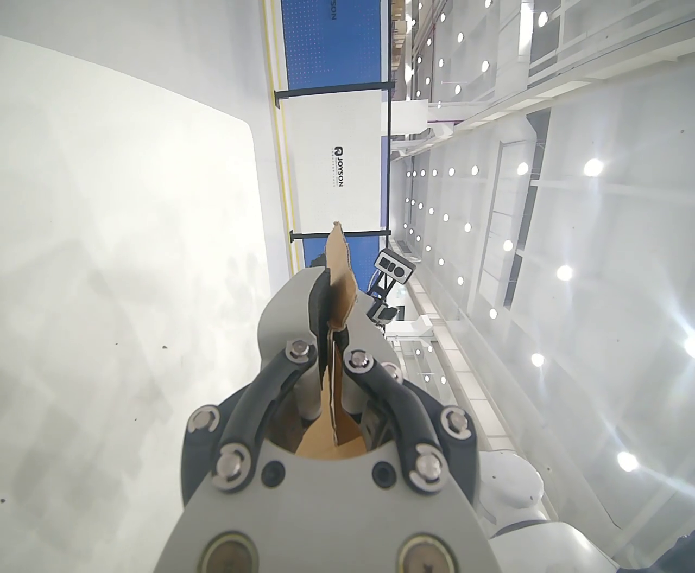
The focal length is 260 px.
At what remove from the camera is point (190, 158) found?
31.9cm

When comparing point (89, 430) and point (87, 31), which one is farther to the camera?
point (87, 31)

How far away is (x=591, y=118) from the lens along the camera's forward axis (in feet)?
11.37

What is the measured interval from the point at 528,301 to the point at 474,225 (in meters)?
2.23

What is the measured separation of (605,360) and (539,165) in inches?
132.29

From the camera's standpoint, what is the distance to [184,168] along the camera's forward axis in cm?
30.9

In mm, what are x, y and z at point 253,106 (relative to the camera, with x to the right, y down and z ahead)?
(-610, -1431, 1957)

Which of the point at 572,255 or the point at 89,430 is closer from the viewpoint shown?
the point at 89,430

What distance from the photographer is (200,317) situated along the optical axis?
34.6cm

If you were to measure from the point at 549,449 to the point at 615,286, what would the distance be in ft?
9.24

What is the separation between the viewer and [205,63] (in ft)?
4.34

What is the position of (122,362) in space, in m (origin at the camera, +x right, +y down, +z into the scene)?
(-0.184, 0.062, 0.220)

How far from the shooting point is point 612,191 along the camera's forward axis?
3.26 meters

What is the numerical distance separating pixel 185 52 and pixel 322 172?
5.413 feet

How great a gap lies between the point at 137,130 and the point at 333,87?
276.3cm

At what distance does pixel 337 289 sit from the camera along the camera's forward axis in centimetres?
11.8

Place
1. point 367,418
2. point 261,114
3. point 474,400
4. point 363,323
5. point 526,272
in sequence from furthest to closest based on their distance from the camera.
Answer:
point 474,400 → point 526,272 → point 261,114 → point 363,323 → point 367,418

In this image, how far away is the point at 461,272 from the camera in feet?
20.96

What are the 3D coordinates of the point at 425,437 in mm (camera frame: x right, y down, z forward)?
(24, 37, 65)

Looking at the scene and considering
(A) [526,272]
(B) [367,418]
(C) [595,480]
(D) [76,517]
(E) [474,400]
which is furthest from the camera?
(E) [474,400]

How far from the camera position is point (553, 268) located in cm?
416.0

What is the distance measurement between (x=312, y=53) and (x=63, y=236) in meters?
3.00

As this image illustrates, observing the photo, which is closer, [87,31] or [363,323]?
[363,323]
